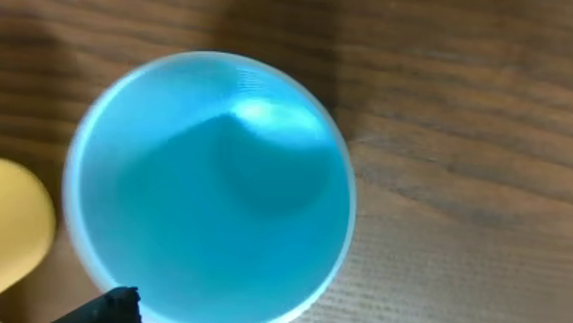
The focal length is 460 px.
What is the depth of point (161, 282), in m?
0.138
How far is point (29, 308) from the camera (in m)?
0.215
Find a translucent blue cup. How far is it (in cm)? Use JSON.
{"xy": [209, 182], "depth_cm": 19.5}
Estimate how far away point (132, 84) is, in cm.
13.0
